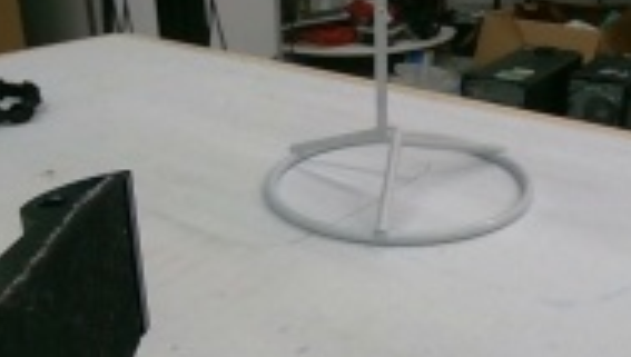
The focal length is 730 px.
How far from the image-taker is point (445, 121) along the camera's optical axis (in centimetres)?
47.5

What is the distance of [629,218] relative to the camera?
13.10 inches

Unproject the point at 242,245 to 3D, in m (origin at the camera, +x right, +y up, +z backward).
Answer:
(-0.032, -0.030, -0.324)

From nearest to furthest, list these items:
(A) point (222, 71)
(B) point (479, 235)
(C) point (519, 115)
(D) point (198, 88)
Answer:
1. (B) point (479, 235)
2. (C) point (519, 115)
3. (D) point (198, 88)
4. (A) point (222, 71)

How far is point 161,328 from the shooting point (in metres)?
0.267

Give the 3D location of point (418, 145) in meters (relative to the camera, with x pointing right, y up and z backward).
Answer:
(0.063, 0.020, -0.433)

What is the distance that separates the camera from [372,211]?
13.82 inches

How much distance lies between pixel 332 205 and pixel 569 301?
13.1 centimetres

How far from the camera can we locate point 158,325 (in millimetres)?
270

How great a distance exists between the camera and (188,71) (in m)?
0.622

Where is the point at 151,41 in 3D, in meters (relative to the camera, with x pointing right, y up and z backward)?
(-0.160, 0.135, -0.728)

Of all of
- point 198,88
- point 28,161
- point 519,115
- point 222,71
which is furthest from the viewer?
point 222,71

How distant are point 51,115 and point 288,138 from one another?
0.180m

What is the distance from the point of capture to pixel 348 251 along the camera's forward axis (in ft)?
1.036

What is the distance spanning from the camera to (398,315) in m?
0.269

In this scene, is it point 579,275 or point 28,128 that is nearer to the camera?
point 579,275

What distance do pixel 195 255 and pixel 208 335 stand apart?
0.061m

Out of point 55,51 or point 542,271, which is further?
point 55,51

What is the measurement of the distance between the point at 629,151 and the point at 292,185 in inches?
7.77

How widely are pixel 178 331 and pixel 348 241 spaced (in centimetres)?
9.2

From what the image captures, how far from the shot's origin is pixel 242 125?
1.573 ft

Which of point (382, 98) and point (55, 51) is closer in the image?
point (382, 98)

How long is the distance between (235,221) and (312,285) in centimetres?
7.0
